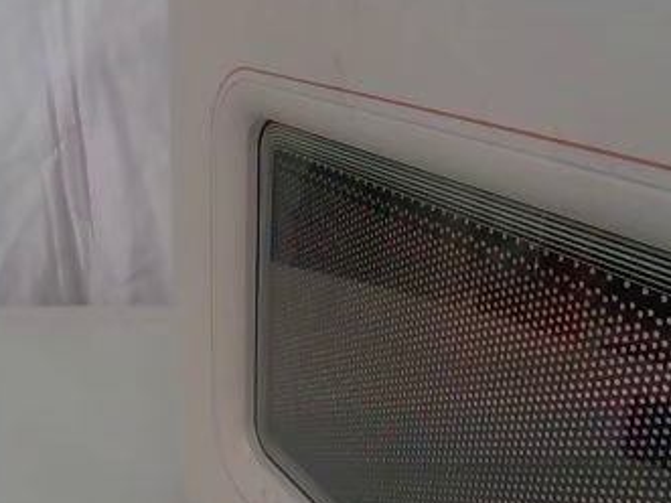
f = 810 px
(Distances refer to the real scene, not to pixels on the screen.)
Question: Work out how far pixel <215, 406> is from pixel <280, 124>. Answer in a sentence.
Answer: Measured in 3D, the distance from pixel <215, 406> to pixel <280, 124> is 13.2 cm.

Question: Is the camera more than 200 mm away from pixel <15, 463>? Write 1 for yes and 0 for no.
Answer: 1

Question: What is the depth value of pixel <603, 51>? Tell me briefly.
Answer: Pixel <603, 51> has a depth from the camera of 14.4 cm.

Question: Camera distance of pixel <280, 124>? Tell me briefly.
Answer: Pixel <280, 124> sits 25.7 cm from the camera.

